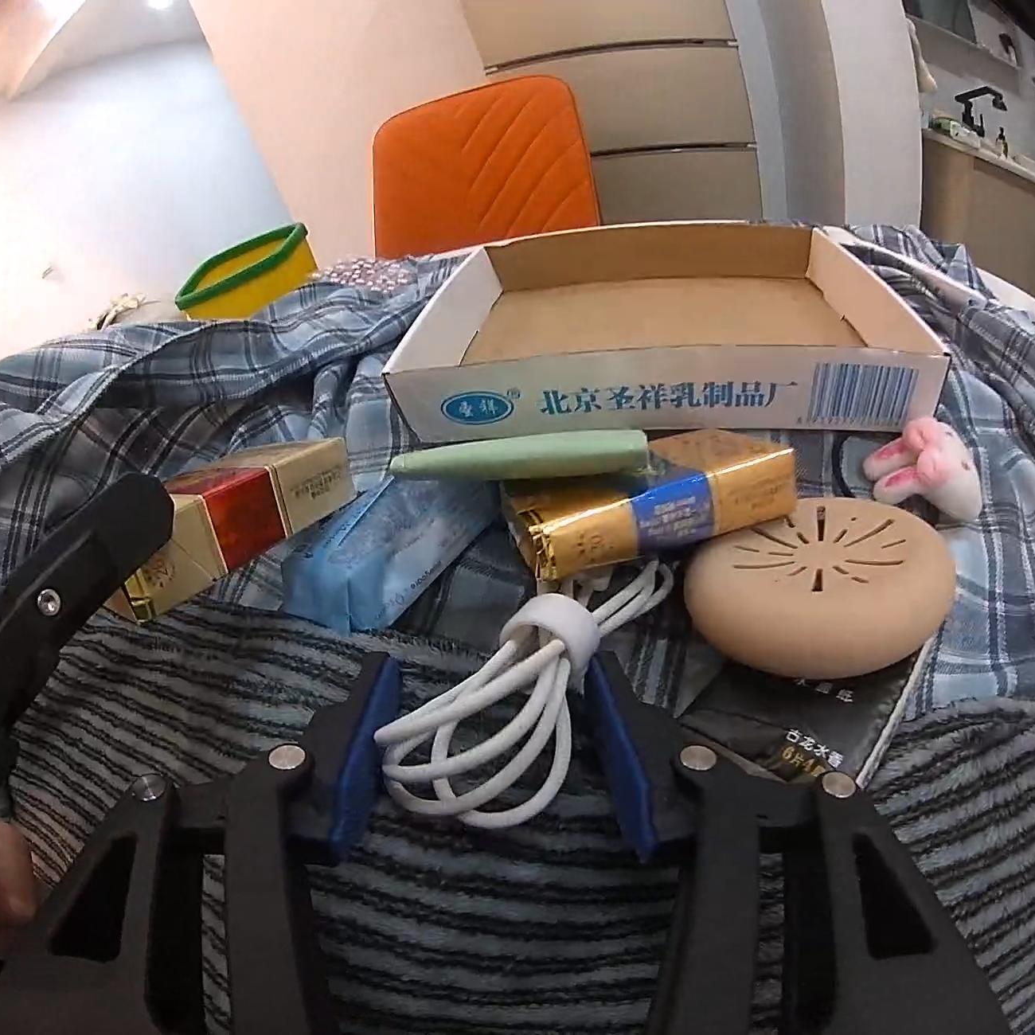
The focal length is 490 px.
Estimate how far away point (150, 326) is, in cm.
23.8
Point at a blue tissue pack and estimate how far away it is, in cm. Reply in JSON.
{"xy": [381, 548], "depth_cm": 14.9}
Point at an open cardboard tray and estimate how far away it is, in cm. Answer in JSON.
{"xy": [659, 391], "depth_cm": 17.1}
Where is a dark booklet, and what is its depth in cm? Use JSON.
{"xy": [811, 731], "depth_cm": 8.4}
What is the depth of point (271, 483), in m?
0.130
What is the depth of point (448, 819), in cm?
9.2
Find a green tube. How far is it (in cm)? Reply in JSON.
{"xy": [523, 462], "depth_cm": 12.4}
